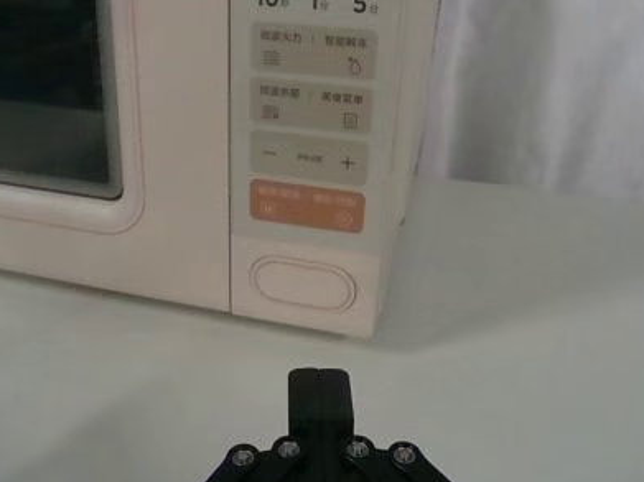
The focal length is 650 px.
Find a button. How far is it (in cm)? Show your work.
Pixel: (295, 282)
Endpoints: (250, 274), (354, 292)
Size in the image = sqrt((354 - 250)^2 + (292 - 274)^2) = 106 px
Actual size: about 5.7 cm
Depth = focal length * actual size / size in the image = 650 * 5.7 / 106 = 35.0 cm
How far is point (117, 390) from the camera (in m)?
0.329
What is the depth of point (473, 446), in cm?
30.6
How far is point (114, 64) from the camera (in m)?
0.332
